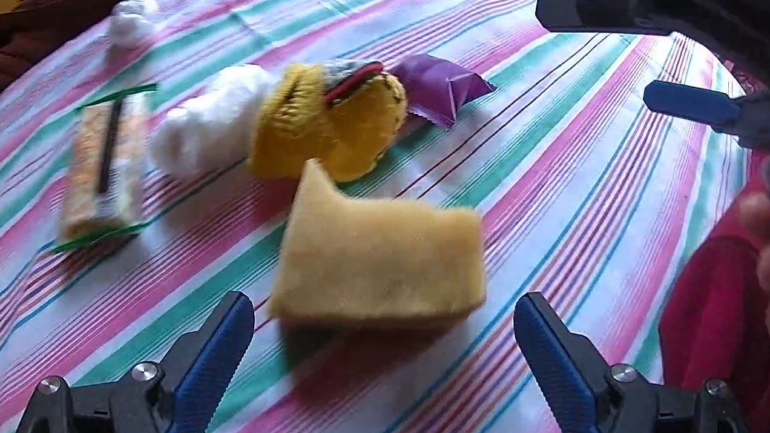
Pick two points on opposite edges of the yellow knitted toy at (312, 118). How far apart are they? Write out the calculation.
True size ≈ 6.6 cm
Endpoints: (259, 116), (401, 124)
Apparent size = sqrt((401 - 259)^2 + (124 - 116)^2) = 142 px
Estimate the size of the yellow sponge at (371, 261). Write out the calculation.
True size ≈ 7.1 cm
Endpoints: (284, 236), (484, 295)
Apparent size = sqrt((484 - 284)^2 + (295 - 236)^2) = 209 px
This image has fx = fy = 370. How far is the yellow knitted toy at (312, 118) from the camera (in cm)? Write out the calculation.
Depth = focal length * true size / apparent size = 370 * 6.6 / 142 = 17.2 cm
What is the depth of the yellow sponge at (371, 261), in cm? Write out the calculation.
Depth = focal length * true size / apparent size = 370 * 7.1 / 209 = 12.6 cm
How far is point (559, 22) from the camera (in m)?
0.107
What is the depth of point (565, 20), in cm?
10.4
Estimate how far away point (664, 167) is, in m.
0.222
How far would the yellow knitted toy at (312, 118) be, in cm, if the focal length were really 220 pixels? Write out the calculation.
Depth = focal length * true size / apparent size = 220 * 6.6 / 142 = 10.2 cm
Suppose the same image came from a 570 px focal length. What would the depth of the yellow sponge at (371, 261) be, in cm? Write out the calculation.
Depth = focal length * true size / apparent size = 570 * 7.1 / 209 = 19.4 cm
